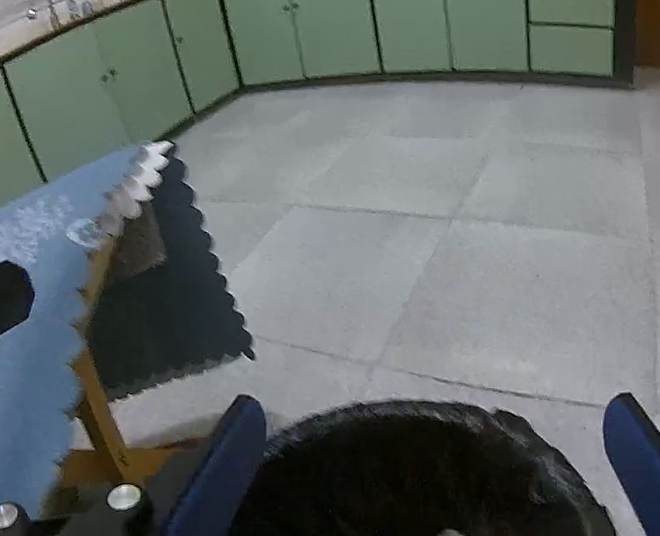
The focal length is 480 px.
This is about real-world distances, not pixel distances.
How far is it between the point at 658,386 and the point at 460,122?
1.249 metres

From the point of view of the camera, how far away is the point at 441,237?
3.602 ft

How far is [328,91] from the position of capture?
90.60 inches

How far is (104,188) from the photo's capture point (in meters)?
0.417

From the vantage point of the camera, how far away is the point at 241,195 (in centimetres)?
155.1

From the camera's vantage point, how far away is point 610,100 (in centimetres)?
157.0

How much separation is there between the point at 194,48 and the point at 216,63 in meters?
0.191

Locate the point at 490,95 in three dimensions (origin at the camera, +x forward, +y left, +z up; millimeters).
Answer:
(1796, -642, 726)

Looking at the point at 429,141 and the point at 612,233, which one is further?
the point at 429,141

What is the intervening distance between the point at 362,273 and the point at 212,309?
0.442m

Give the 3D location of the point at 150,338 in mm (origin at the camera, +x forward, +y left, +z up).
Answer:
(713, 290, -108)

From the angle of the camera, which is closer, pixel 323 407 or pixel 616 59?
pixel 323 407

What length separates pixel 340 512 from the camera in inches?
17.31

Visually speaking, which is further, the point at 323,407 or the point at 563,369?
the point at 323,407

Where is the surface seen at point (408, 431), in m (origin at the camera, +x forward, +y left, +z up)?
(0.410, -0.067, -0.149)

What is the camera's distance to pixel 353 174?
1.463 metres

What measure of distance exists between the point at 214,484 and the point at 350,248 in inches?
42.07

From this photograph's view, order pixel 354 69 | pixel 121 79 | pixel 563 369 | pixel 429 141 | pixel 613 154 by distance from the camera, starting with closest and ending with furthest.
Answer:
pixel 563 369 < pixel 613 154 < pixel 429 141 < pixel 121 79 < pixel 354 69

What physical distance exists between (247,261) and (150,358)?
0.526m

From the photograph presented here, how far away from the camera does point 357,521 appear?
1.456 feet

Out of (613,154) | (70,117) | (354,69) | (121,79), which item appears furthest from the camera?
(354,69)

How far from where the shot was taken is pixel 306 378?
33.98 inches

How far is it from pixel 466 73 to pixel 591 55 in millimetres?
583
